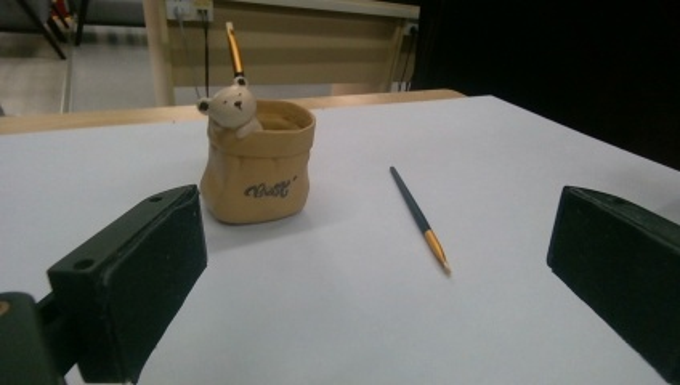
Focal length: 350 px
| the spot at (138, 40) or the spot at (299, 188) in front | the spot at (299, 188) |
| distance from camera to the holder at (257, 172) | 24.1 centimeters |
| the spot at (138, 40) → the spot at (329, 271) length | 400.8 centimeters |
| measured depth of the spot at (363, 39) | 179.4 centimeters |
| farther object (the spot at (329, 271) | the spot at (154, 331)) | the spot at (329, 271) |
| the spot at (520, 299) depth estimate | 24.5 centimeters |
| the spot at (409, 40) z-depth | 186.2 centimeters |
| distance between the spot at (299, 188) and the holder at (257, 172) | 4.0 centimeters |
